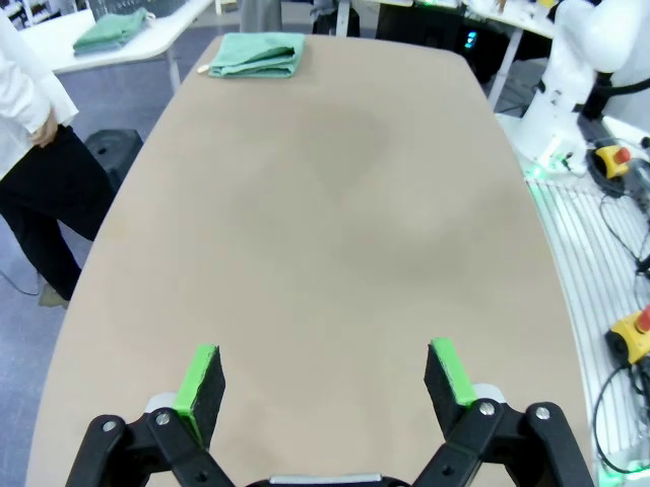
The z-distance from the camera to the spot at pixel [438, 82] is 0.669 m.
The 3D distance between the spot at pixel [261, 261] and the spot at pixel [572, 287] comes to 0.559 m.
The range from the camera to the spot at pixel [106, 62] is 0.736 m.
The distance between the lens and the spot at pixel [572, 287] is 0.573 m.
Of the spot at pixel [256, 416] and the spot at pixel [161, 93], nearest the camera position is the spot at pixel [256, 416].
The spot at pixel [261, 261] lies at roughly 0.405 m from the camera.
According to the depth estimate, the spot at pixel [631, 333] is 0.454 m from the camera.
